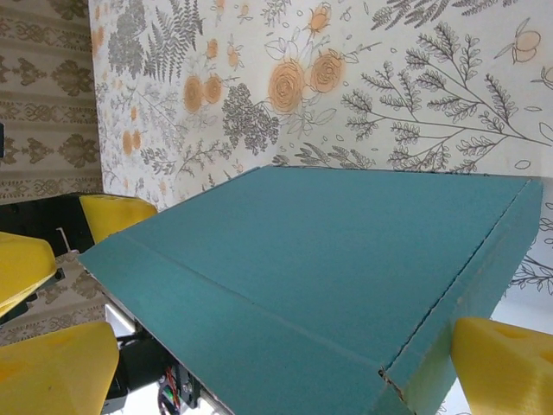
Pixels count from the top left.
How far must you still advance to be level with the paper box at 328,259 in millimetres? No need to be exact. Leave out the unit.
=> 39
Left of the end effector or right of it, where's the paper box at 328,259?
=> right
